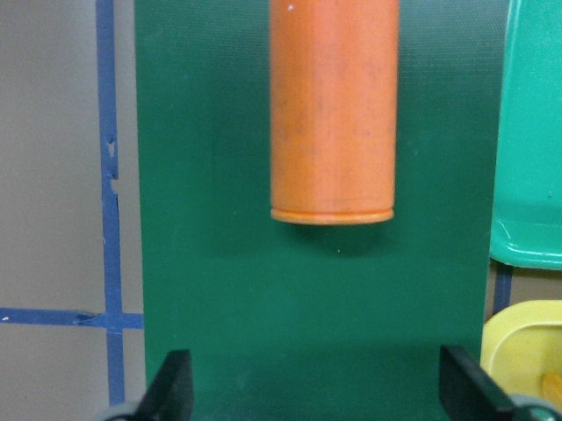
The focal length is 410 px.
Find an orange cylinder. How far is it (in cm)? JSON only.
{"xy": [335, 48], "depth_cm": 13.2}
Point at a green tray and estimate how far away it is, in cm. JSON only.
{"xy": [528, 195], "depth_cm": 23.7}
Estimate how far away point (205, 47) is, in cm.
16.3
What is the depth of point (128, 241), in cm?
24.6
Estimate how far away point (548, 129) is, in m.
0.233
